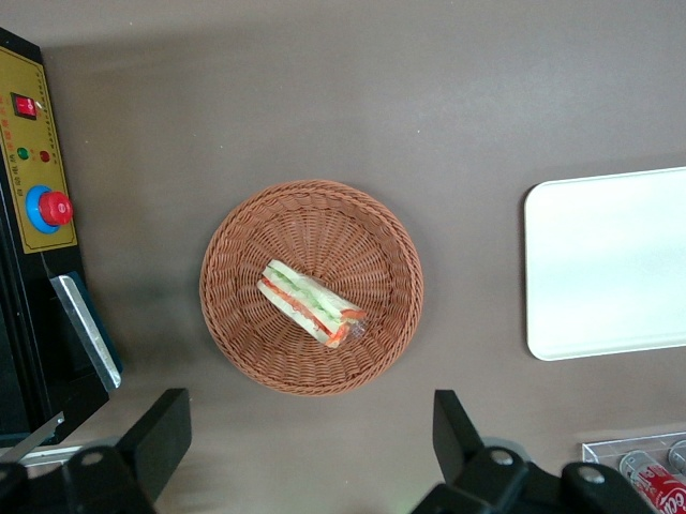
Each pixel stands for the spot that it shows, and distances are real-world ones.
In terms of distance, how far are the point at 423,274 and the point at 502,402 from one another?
9.47 inches

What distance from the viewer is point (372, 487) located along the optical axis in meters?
0.666

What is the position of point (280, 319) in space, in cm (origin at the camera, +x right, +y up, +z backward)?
(-9.4, -8.1, -59.4)

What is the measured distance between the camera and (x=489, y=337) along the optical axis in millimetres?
619

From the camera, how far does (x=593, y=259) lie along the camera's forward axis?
59.6 cm

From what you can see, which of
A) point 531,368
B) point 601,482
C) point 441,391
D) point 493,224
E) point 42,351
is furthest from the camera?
point 531,368

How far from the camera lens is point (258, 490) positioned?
663mm

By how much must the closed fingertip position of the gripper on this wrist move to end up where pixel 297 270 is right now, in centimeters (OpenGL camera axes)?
(-5.5, 4.2, -41.1)

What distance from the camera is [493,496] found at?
0.295 feet

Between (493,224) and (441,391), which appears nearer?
(441,391)

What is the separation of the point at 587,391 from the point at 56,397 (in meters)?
0.730

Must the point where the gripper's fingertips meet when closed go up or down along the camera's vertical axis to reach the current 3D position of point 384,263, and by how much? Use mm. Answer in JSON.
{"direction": "up", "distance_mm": 51}

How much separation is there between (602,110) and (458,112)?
0.197m

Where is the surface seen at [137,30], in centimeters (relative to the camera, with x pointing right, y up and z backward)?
(-26.8, 29.9, -53.2)

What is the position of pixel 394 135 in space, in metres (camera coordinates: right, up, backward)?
(0.066, 0.172, -0.561)

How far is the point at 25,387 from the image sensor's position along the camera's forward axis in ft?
1.488

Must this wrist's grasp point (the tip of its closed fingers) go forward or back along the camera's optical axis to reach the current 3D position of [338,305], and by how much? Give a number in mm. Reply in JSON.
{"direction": "forward", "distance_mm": 337}

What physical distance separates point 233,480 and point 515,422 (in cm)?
45.5

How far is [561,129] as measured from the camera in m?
0.563

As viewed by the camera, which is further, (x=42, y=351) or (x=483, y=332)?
(x=483, y=332)

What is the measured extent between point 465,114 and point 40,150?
1.765 feet

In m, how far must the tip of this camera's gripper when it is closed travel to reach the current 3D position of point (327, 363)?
0.447

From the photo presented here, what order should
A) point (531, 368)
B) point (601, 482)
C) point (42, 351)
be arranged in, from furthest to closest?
point (531, 368) → point (42, 351) → point (601, 482)

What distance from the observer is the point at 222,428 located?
641 mm

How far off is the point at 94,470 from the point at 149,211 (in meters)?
0.534

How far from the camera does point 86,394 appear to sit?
1.760ft

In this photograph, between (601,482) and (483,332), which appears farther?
(483,332)
